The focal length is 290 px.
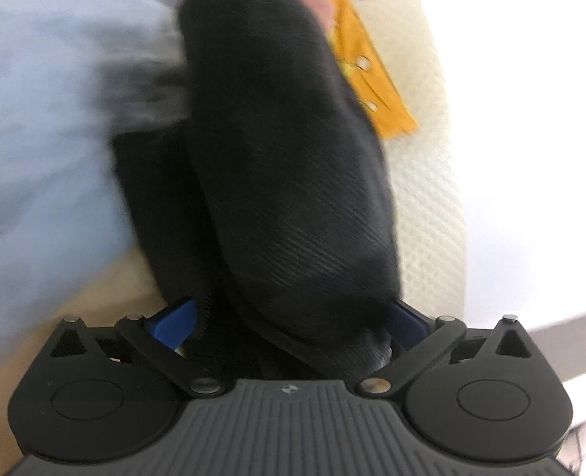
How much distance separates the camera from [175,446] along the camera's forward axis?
41 mm

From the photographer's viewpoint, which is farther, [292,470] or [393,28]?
[393,28]

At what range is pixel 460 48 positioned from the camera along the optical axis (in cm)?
96.1

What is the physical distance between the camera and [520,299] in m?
1.309

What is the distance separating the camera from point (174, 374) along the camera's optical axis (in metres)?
0.063

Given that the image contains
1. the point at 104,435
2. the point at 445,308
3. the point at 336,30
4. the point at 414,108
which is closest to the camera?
the point at 104,435

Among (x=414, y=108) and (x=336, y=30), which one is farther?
(x=414, y=108)

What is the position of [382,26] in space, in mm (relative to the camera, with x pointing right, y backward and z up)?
(387, -955, 909)

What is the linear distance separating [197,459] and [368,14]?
4.594ft

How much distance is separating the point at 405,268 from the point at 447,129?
0.693m

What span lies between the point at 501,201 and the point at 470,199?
18.2 cm

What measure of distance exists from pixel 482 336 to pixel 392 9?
1.390 meters

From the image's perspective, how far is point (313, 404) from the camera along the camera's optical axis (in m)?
0.055

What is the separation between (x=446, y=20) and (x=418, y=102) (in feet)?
1.639

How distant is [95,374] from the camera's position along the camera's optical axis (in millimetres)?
55

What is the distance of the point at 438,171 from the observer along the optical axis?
1.154 meters

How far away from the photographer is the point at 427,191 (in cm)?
119.3

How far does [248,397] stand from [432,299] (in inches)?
61.19

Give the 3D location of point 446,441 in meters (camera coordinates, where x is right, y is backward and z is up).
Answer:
(0.030, -0.040, -0.039)

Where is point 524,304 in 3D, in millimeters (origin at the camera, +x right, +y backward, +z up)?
(1410, -1310, -410)

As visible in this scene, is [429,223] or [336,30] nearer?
[336,30]

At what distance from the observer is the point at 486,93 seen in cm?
100.7

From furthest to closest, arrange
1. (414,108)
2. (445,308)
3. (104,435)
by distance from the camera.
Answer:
1. (445,308)
2. (414,108)
3. (104,435)
